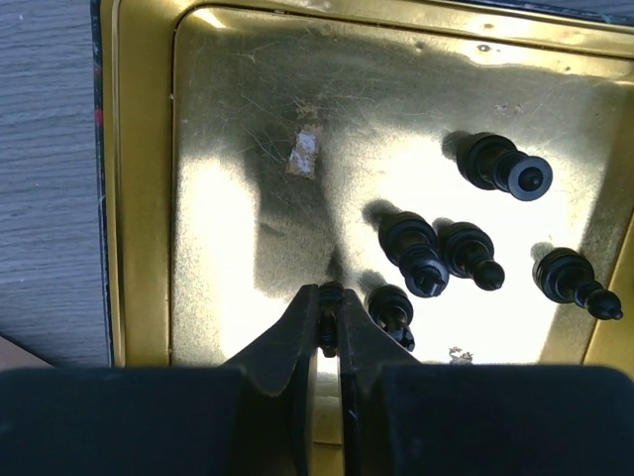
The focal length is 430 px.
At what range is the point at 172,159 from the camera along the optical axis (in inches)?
6.20

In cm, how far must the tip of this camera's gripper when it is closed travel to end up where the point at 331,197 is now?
3.6

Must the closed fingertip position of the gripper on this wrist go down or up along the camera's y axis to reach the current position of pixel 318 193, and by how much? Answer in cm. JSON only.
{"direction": "up", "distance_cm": 3.6}

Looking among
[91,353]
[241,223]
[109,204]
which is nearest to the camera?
[109,204]

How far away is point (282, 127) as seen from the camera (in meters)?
0.153

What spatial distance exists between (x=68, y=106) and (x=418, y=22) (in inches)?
4.94

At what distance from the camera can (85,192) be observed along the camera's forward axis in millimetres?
166

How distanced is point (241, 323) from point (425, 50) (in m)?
0.123

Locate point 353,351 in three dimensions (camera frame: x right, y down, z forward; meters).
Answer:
(0.007, 0.023, 0.086)

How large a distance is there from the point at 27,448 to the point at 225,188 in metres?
0.134

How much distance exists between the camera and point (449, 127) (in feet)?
0.490

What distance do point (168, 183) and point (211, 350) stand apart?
0.070 metres

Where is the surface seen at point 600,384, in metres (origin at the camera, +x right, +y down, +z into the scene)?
(0.022, 0.011, 0.032)

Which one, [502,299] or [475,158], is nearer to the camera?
[475,158]

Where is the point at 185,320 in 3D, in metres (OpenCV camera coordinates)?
(-0.053, 0.034, 0.176)

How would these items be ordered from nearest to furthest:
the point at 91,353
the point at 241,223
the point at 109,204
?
1. the point at 109,204
2. the point at 241,223
3. the point at 91,353

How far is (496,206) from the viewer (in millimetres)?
156

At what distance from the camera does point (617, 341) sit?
154 millimetres

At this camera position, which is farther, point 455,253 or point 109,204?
point 455,253

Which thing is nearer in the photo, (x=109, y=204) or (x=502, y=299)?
(x=109, y=204)

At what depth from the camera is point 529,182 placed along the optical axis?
11.5 centimetres

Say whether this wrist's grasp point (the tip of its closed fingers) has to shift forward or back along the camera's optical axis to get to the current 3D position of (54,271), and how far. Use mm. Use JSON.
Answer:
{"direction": "forward", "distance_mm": 27}

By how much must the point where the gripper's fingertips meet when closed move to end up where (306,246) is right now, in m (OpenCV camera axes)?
(-0.007, -0.017, 0.016)

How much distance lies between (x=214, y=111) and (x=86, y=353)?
11.8 centimetres

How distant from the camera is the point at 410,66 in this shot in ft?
0.474

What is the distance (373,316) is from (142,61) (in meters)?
0.114

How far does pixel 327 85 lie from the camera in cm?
14.8
